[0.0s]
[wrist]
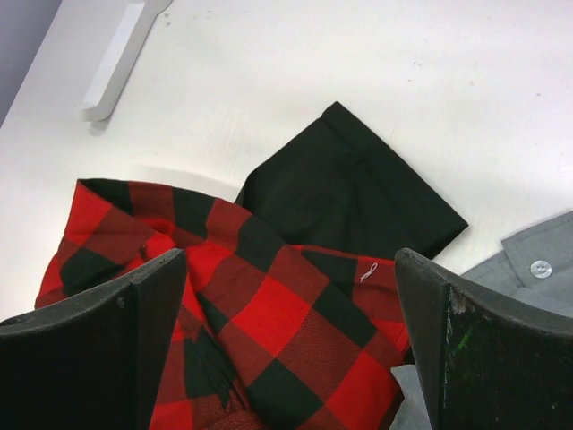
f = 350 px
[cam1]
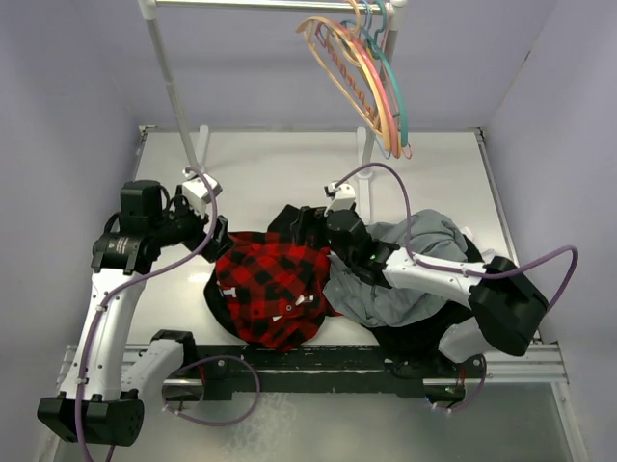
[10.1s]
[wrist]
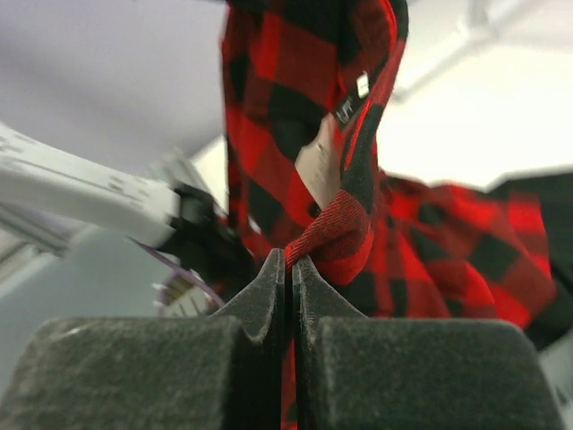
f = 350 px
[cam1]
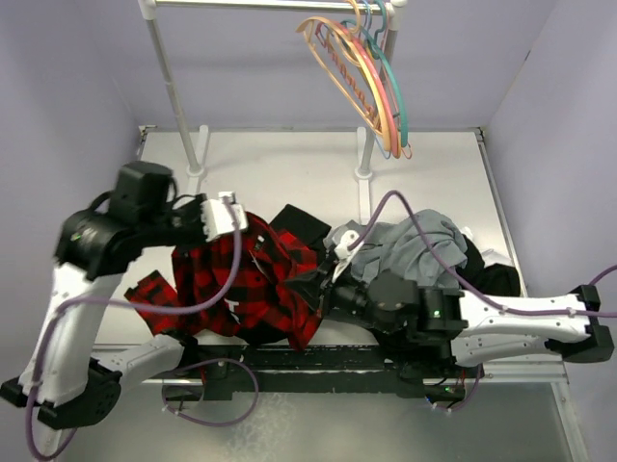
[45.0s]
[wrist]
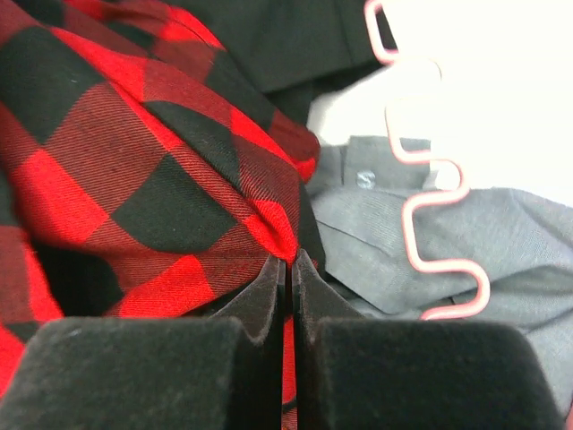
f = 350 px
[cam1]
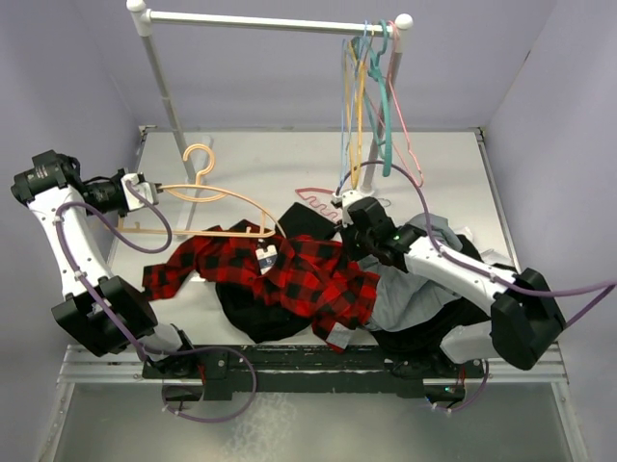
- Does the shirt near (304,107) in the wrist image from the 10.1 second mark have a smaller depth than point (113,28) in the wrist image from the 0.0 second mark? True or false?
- True.
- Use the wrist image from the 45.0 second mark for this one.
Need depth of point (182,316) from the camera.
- Around 14.6 centimetres.
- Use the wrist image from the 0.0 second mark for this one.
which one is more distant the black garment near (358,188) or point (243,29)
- Point (243,29).
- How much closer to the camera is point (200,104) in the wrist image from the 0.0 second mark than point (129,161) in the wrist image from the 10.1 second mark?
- 28.8 centimetres.
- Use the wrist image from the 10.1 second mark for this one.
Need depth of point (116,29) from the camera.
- Around 51.5 centimetres.
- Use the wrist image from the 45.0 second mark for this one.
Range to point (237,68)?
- Around 17.9 centimetres.
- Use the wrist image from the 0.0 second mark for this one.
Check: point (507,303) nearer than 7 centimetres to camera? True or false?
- False.
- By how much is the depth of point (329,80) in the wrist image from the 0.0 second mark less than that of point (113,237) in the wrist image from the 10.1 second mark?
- 32.0 centimetres.
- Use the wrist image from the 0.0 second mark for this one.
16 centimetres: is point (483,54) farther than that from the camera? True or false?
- True.
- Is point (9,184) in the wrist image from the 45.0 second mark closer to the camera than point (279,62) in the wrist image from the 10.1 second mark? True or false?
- True.
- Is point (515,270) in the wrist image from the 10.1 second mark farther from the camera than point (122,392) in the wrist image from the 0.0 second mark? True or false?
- True.
